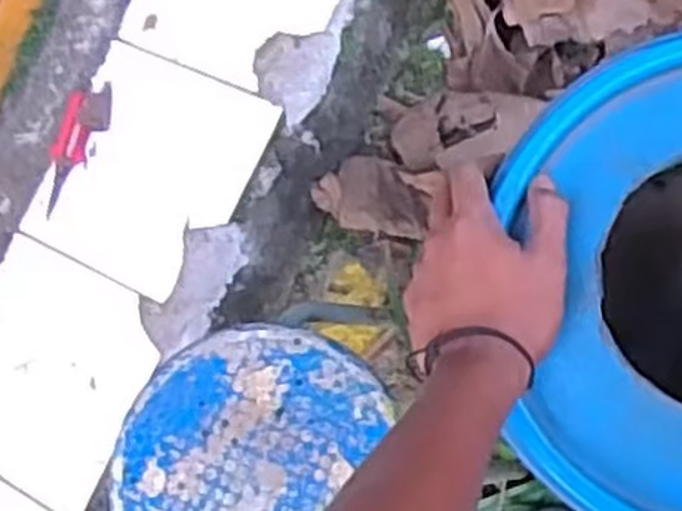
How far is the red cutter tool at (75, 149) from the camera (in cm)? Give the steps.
Opposite edges: (95, 87), (49, 216)
True size parallel to the image plane ≈ 20.1 cm
Size in the image = √((95 - 49)² + (216 - 87)²) = 137 px
Focal length ≈ 1000 px
Depth = focal length · true size / size in the image = 1000 · 20.1 / 137 = 146.7 cm
